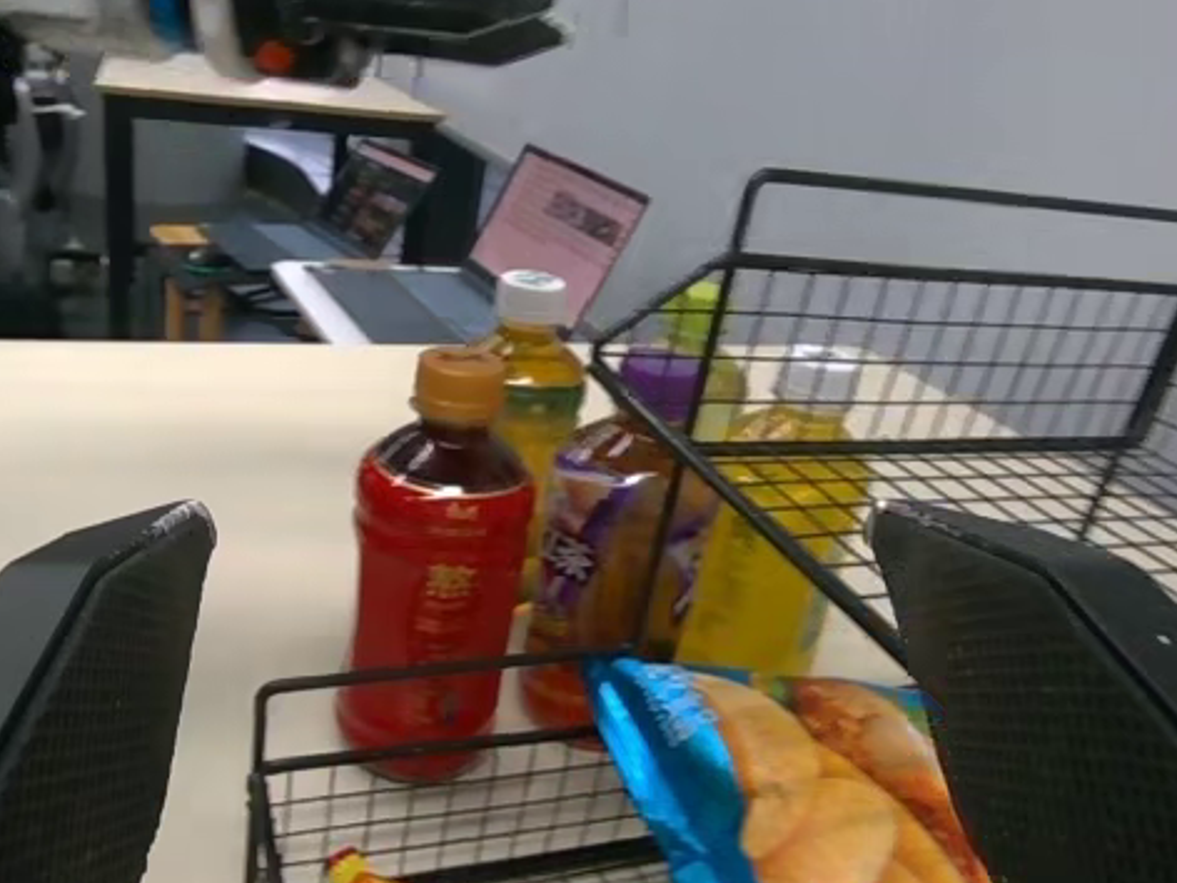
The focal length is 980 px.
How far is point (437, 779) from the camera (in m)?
0.35
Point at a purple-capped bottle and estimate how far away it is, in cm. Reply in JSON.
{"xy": [614, 467], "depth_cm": 35.5}
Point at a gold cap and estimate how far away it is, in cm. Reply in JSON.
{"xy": [455, 385], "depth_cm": 31.8}
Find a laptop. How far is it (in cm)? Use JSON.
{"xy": [564, 223], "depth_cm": 130.6}
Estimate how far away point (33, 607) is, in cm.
7.0
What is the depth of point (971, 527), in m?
0.09
